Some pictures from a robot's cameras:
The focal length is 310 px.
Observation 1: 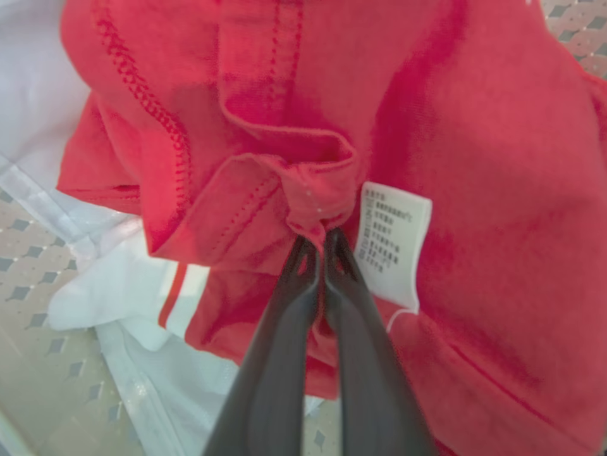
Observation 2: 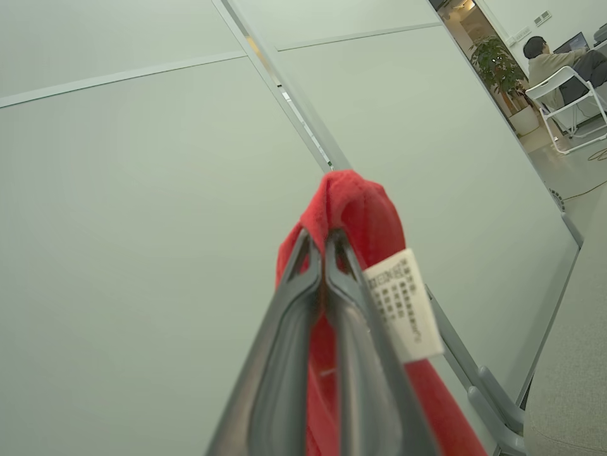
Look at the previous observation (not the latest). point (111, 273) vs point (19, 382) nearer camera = Point (19, 382).
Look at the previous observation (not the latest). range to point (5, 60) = 94 mm.
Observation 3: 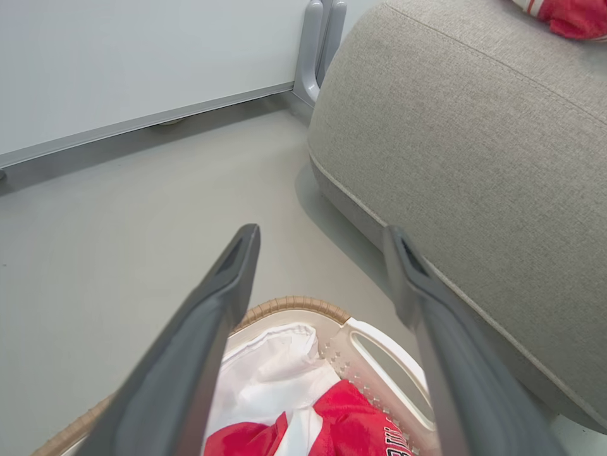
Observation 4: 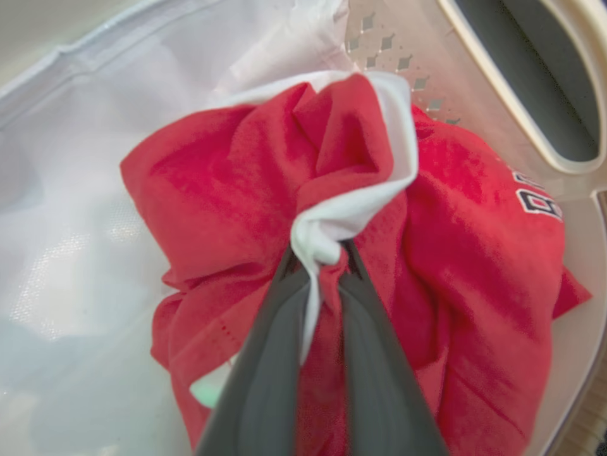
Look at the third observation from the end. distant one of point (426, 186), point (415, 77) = Point (415, 77).
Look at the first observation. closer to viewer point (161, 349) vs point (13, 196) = Point (13, 196).
